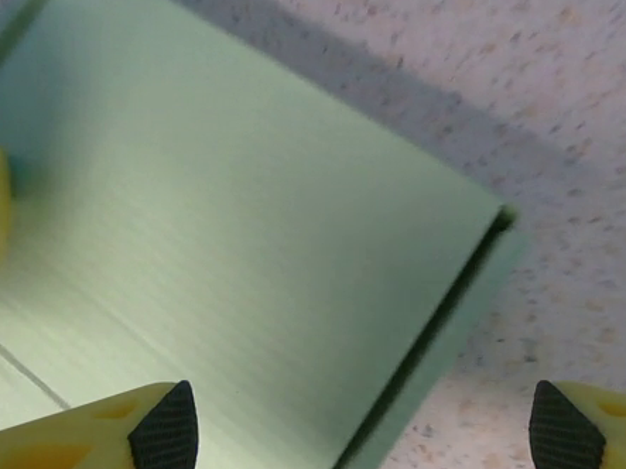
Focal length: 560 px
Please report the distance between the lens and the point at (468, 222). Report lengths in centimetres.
12.9 centimetres
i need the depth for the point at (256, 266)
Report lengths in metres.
0.141 metres
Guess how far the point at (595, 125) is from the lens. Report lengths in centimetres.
15.9 centimetres
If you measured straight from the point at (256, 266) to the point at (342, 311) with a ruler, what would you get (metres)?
0.025 metres
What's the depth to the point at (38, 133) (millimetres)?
158 millimetres
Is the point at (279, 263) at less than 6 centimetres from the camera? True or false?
false
